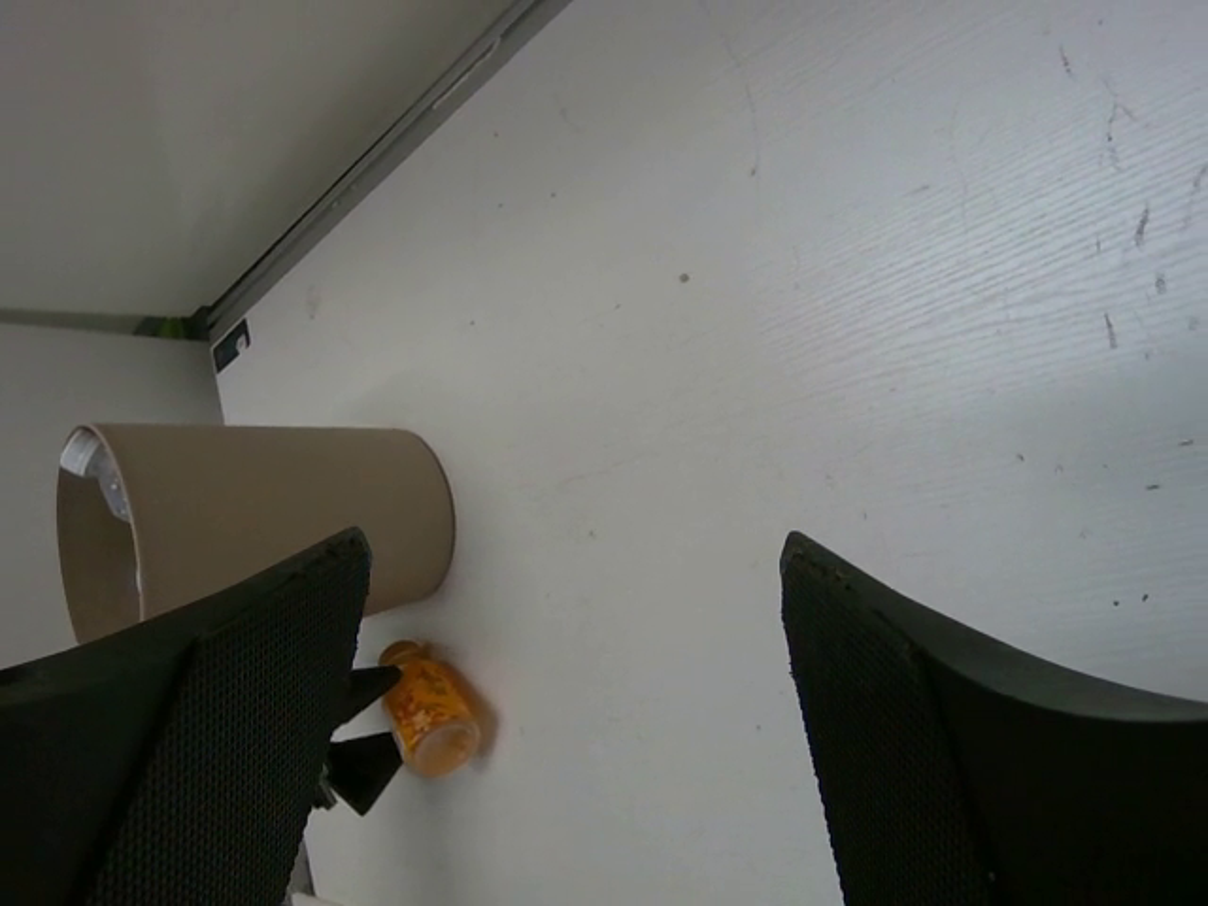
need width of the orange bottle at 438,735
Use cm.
Just about 5.9 cm.

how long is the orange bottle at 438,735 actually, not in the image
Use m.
Probably 0.118 m.

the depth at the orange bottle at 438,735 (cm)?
Roughly 57.5 cm.

